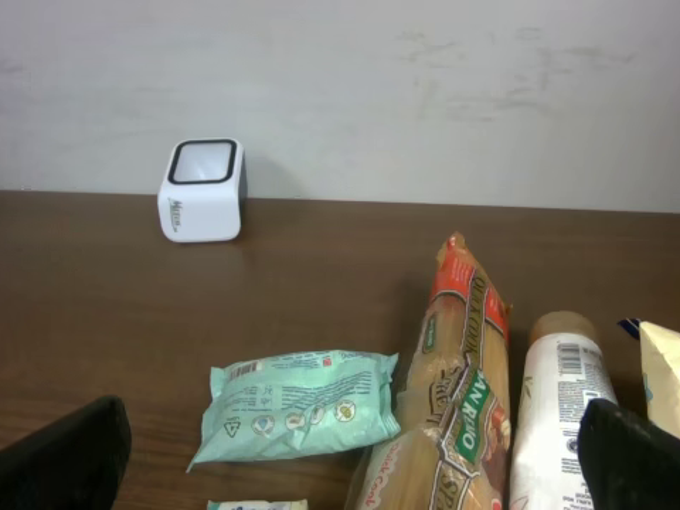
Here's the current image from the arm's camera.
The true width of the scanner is 93 mm.
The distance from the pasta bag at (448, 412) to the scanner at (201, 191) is 380 mm.
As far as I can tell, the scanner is 512 mm from the camera.
